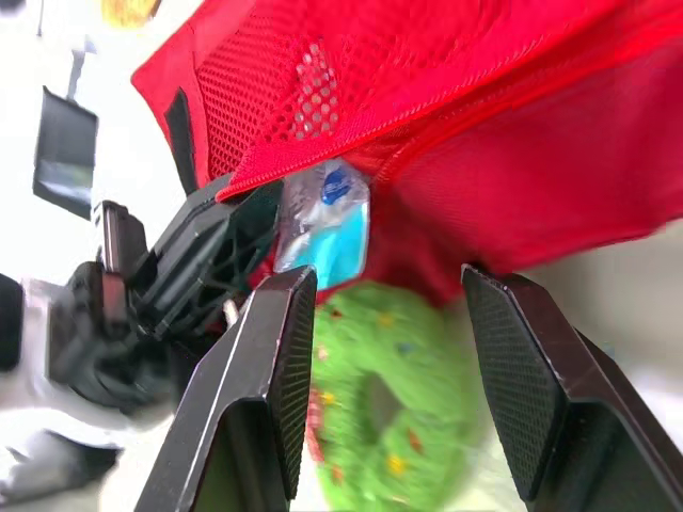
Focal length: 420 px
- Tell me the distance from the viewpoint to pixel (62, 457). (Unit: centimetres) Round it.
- It's 16 centimetres away.
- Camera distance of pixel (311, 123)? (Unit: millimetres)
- 134 millimetres from the camera.
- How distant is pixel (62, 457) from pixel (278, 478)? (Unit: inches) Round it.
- The distance is about 6 inches.
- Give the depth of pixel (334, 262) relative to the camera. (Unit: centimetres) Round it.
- Depth: 12 centimetres.
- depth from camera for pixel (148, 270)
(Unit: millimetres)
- Depth: 142 millimetres.
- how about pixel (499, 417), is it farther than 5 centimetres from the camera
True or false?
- True
